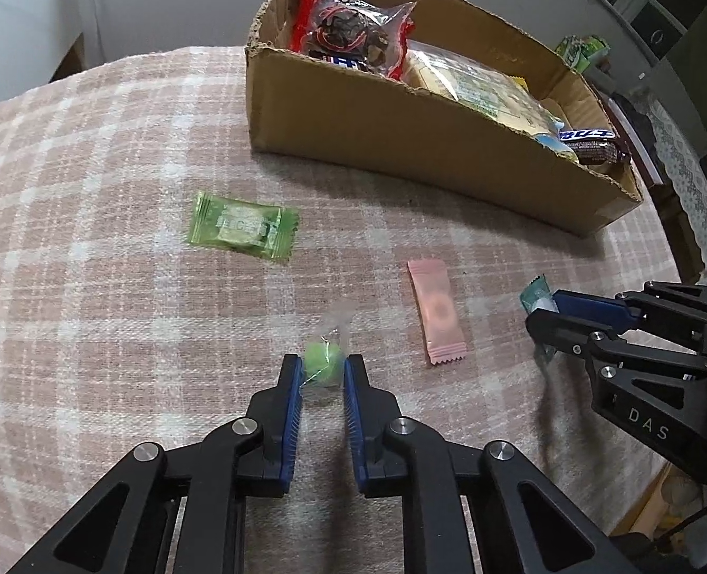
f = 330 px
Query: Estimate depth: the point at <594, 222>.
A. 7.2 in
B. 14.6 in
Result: A. 7.2 in
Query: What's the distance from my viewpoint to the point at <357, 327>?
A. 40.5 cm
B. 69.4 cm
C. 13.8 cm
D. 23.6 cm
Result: C. 13.8 cm
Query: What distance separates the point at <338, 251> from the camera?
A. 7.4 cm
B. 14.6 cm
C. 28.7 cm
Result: B. 14.6 cm
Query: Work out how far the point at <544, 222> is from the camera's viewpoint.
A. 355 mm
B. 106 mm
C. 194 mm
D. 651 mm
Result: C. 194 mm
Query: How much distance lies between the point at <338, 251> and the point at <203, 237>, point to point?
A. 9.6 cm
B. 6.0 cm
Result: B. 6.0 cm
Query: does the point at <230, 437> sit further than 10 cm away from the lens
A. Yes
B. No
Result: B. No
